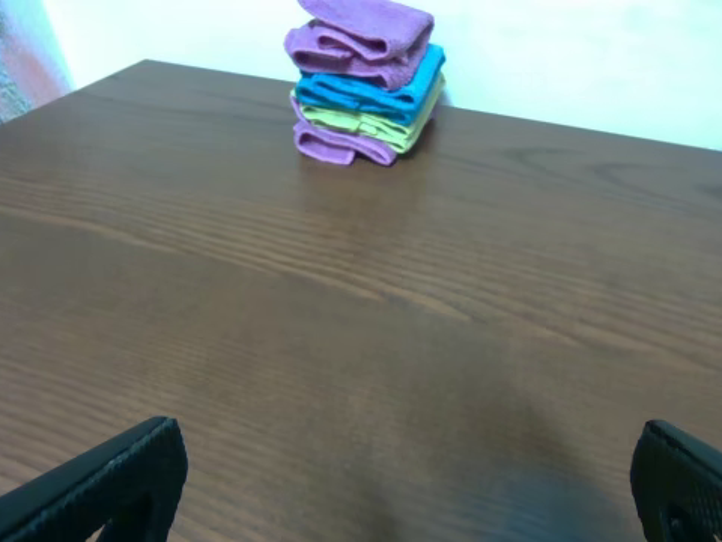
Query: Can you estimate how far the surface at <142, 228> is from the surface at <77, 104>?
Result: approximately 11.4 inches
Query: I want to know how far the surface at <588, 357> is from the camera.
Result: approximately 11.8 inches
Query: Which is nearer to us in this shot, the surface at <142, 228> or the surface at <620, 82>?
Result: the surface at <142, 228>
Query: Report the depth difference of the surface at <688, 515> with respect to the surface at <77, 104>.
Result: approximately -20.5 inches
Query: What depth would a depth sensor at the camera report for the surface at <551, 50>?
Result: approximately 21.4 inches
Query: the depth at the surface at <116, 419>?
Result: approximately 10.8 inches
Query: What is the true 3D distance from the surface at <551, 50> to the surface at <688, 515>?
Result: approximately 22.7 inches
